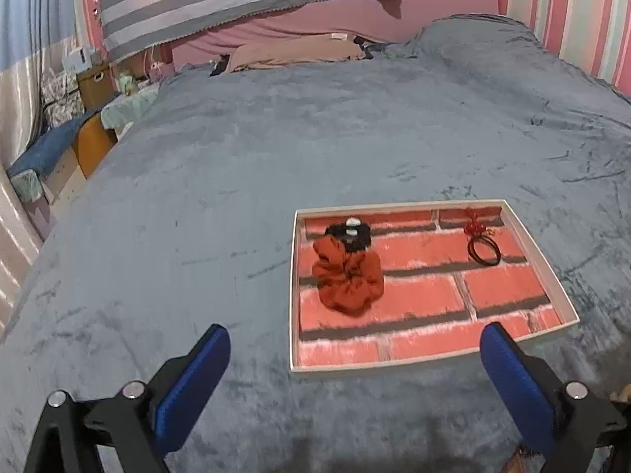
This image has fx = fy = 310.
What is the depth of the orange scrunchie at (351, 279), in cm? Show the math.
Physical size ≈ 8.6 cm
Edges: (313, 265), (383, 292)
Size in pixels = √((383 − 313)² + (292 − 265)²) = 75 px
Depth = focal length × physical size / size in pixels = 310 × 8.6 / 75 = 35.5 cm
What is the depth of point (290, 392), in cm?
28.2
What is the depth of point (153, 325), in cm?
32.7
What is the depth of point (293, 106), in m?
0.843
